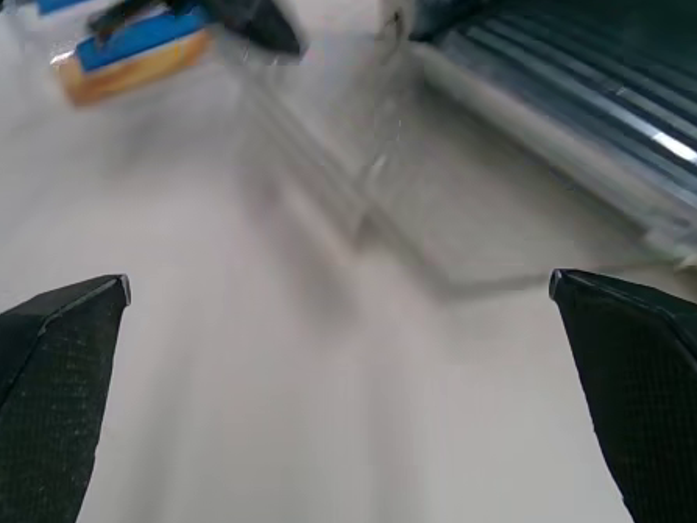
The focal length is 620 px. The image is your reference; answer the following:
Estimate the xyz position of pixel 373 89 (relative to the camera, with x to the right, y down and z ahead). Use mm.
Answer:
(16, -118, 419)

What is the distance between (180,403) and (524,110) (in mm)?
227

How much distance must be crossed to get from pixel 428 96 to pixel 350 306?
0.18 m

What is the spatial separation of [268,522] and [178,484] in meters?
0.04

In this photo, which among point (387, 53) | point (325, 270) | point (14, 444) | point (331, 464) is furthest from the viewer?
point (387, 53)

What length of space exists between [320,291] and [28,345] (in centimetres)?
22.7

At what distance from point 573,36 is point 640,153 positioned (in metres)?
0.12

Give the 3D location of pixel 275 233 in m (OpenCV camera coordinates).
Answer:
(-0.040, -0.015, 0.326)

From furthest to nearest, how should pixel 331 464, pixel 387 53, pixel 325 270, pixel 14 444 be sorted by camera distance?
pixel 387 53
pixel 325 270
pixel 331 464
pixel 14 444

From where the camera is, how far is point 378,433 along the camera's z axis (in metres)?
0.24

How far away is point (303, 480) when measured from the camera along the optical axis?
0.23 meters

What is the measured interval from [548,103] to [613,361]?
0.27 m

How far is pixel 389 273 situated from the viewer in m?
0.30

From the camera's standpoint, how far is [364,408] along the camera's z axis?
9.78 inches

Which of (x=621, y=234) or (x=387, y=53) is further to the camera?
(x=387, y=53)

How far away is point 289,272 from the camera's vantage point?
305 mm

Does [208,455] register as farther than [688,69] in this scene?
No

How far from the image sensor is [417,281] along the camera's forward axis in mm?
292

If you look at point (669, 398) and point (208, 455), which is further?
point (208, 455)

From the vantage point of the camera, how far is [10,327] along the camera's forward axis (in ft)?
0.23

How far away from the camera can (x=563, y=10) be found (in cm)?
40.3

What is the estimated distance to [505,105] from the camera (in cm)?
33.5

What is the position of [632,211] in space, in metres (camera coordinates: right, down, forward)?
(0.128, -0.023, 0.285)
